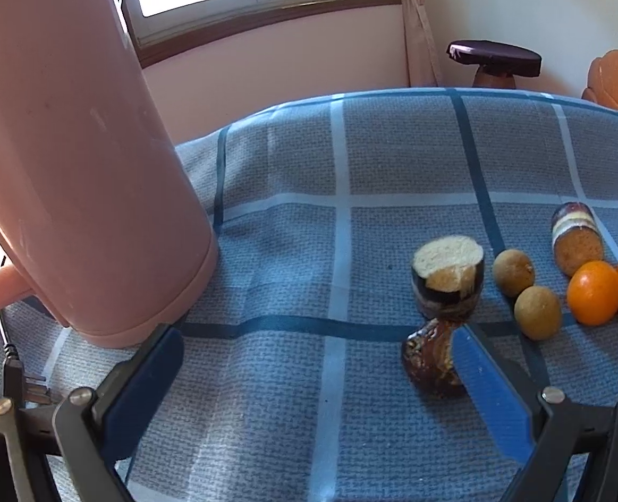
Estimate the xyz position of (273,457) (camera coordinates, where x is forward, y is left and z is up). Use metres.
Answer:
(0.116, 0.015, -0.086)

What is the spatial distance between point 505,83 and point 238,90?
154.8 cm

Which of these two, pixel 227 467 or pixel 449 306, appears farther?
pixel 449 306

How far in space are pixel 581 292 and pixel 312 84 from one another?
143.0cm

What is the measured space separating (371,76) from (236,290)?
6.046 feet

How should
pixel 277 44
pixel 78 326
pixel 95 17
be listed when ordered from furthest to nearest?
pixel 277 44 > pixel 78 326 > pixel 95 17

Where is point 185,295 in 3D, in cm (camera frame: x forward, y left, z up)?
(19.3, 7.7, -2.9)

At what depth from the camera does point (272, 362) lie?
0.148 m

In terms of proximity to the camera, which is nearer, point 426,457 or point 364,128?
point 426,457

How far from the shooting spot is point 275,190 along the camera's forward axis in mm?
246

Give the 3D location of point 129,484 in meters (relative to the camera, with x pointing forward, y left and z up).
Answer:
(0.111, 0.088, -0.116)

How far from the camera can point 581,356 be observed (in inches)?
4.83

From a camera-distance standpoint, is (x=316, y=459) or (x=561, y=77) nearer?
(x=316, y=459)

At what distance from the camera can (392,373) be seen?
0.471ft

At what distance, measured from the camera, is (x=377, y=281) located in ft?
0.614

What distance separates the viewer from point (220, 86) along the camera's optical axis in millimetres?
975

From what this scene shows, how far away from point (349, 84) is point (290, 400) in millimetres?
1701

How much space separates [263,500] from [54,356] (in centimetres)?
18.7

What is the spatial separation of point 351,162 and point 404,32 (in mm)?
2200

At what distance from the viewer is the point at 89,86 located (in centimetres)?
11.7

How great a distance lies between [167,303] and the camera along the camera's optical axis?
184mm

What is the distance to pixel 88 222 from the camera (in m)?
0.138

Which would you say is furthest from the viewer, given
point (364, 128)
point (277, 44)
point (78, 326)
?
point (277, 44)
